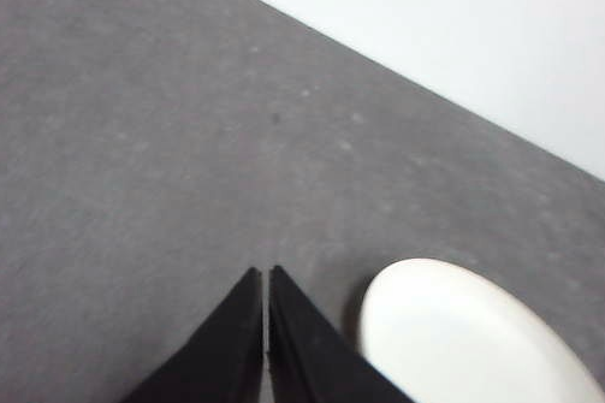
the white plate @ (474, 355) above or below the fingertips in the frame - Below.
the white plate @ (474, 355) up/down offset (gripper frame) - 0.193 m down.
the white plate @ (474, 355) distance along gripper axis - 0.201 m.
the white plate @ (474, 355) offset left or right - 0.143 m right.
